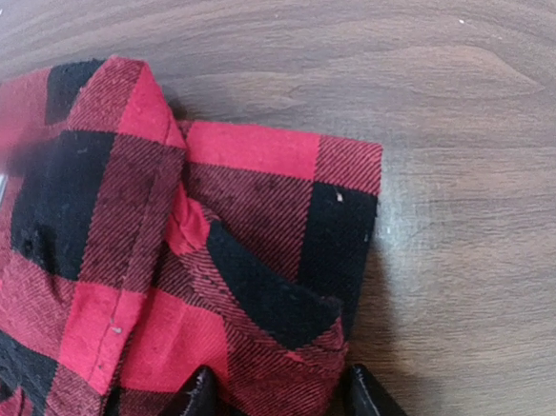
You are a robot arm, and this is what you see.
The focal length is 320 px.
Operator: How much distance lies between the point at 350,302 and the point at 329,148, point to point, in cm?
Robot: Roughly 4.1 centimeters
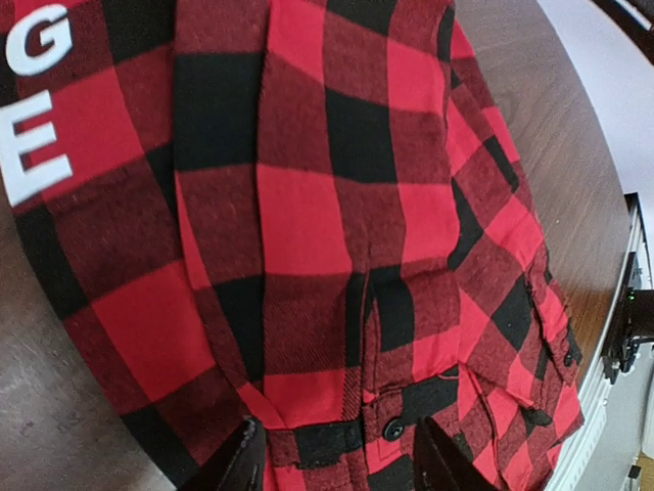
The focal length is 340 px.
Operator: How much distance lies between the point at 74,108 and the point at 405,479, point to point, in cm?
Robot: Roughly 21.4 centimeters
